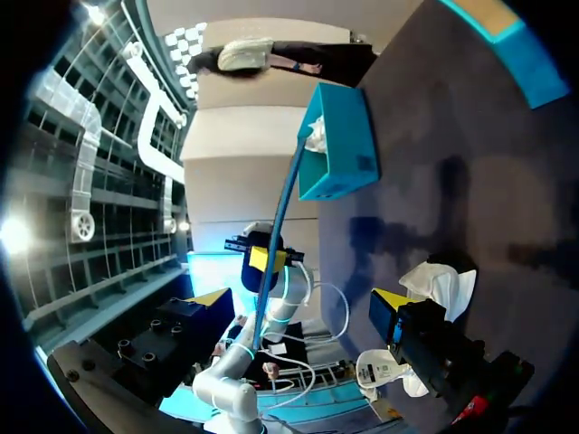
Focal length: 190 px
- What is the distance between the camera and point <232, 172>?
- 66.4 inches from the camera.
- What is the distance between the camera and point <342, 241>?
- 28.1 inches from the camera.
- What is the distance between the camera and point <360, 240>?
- 22.6 inches from the camera.
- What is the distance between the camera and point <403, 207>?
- 14.7 inches from the camera.
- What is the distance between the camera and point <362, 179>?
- 18.3 inches from the camera.
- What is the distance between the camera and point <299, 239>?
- 84.1 inches from the camera.
